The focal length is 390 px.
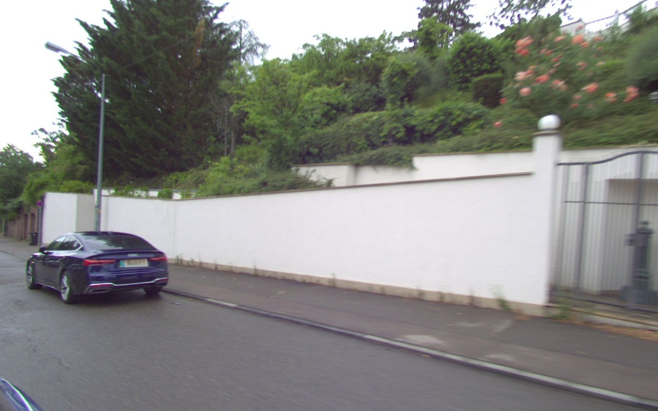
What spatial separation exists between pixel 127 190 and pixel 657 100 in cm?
2038

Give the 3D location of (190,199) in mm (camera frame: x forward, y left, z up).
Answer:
(13676, 4734, 183)

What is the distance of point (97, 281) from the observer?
7359 millimetres

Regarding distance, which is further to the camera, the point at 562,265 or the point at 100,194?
the point at 100,194

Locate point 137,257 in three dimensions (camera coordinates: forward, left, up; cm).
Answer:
(793, 380, -102)

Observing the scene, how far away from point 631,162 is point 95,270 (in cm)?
990

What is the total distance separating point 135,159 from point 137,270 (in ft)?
44.6

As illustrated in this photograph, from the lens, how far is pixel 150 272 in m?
8.02

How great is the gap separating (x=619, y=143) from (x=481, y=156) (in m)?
2.50

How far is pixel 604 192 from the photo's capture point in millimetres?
7008

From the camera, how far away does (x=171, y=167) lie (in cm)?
2030

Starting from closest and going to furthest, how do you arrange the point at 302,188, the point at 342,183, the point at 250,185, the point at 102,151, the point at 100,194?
the point at 302,188, the point at 342,183, the point at 250,185, the point at 100,194, the point at 102,151

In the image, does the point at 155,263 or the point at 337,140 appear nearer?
the point at 155,263

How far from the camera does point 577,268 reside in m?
7.26

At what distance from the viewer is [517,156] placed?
810 centimetres

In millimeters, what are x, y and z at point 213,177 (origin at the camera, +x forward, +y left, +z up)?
(14340, 4125, 967)

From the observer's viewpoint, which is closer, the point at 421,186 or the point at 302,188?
the point at 421,186

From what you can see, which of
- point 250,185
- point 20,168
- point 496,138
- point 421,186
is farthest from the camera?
point 20,168

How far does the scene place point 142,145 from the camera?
62.8 feet

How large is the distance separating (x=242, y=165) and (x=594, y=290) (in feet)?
36.5

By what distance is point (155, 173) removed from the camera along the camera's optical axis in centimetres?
2003

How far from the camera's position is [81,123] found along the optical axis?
69.1ft

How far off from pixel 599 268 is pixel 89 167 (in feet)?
97.8
